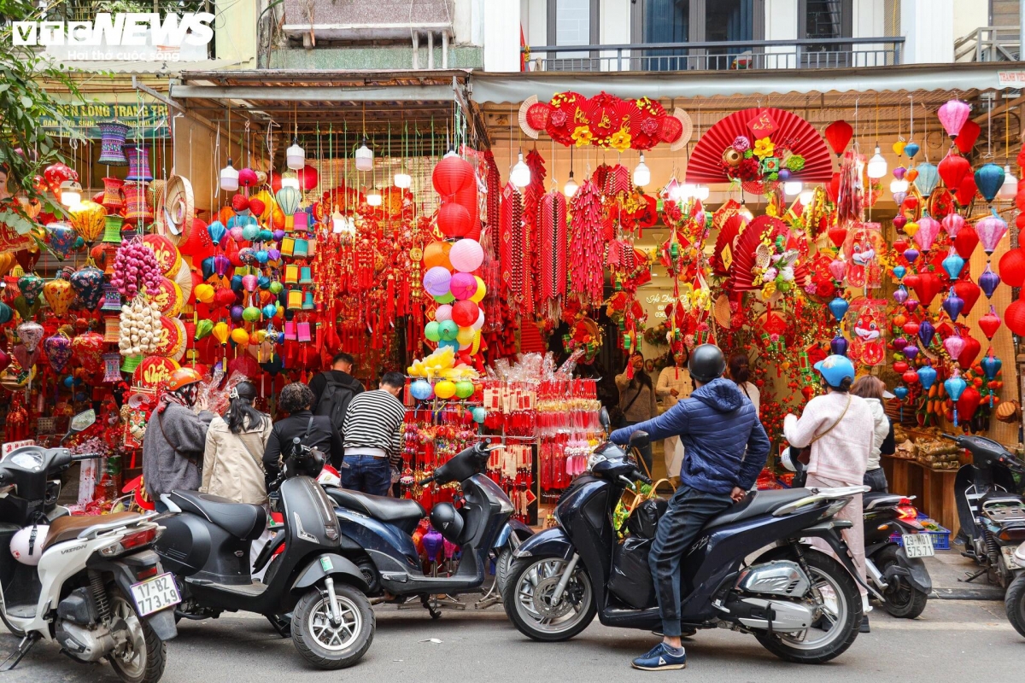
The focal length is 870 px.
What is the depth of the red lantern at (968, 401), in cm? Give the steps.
Opposite edges: (975, 388), (959, 420)
True span ≈ 30.1 cm
Span in pixels = √((975 - 959)² + (420 - 388)²) = 36 px
Distance from the camera = focal length × true span / span in pixels = 870 × 30.1 / 36 = 727.4 cm
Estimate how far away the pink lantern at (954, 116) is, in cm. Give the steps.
Opposite edges: (966, 103), (948, 135)
True span ≈ 29.7 cm
Span in pixels = √((966 - 948)² + (135 - 103)²) = 37 px
Distance from the camera = focal length × true span / span in pixels = 870 × 29.7 / 37 = 698.4 cm
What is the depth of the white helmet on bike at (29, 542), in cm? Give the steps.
Opposite edges: (30, 525), (30, 565)
True span ≈ 20.9 cm
Span in pixels = 565 - 525 = 40 px
Distance from the camera = focal length × true span / span in pixels = 870 × 20.9 / 40 = 454.6 cm
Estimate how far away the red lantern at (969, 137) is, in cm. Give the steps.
Opposite edges: (975, 122), (959, 152)
True span ≈ 29.2 cm
Span in pixels = √((975 - 959)² + (152 - 122)²) = 34 px
Distance from the camera = focal length × true span / span in pixels = 870 × 29.2 / 34 = 747.2 cm
